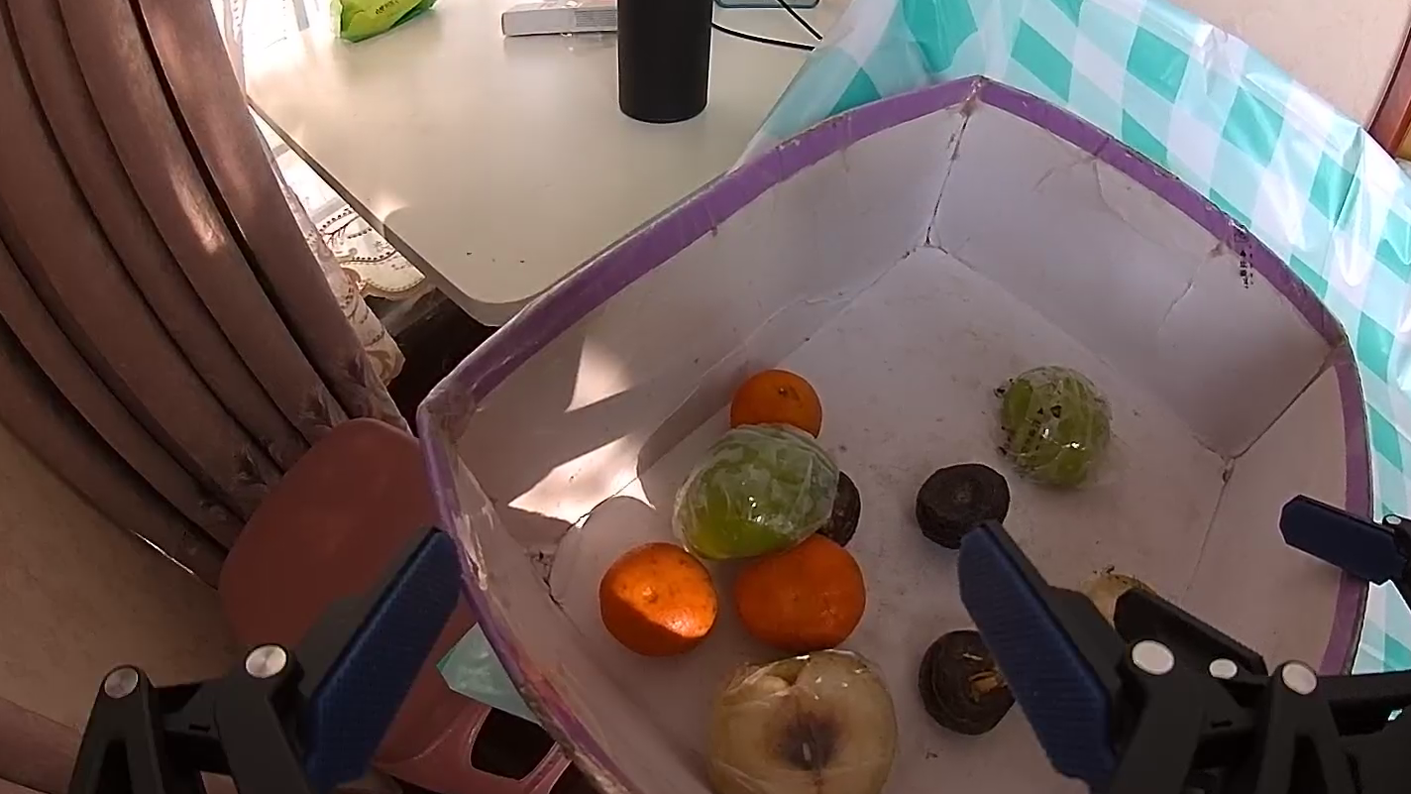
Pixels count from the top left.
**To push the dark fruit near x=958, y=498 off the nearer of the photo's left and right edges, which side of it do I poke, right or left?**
left

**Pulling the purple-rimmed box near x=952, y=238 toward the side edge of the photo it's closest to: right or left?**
right

